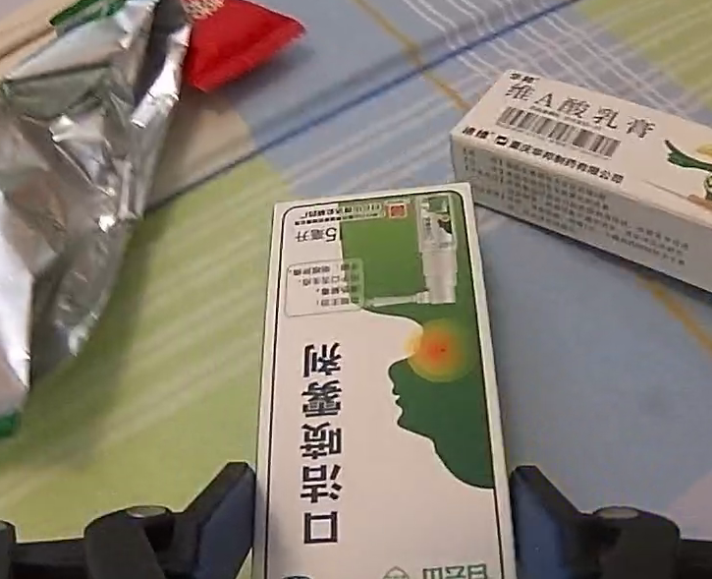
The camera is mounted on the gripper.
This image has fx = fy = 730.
<question>Find the depth of the green medicine box seen at (386, 395).</question>
<answer>About 160 millimeters.</answer>
<question>If I'm looking through this camera, how far away is point (210, 80)?</question>
<answer>About 255 millimeters.</answer>
<question>what depth is point (524, 202) at</question>
<answer>About 214 millimeters.</answer>
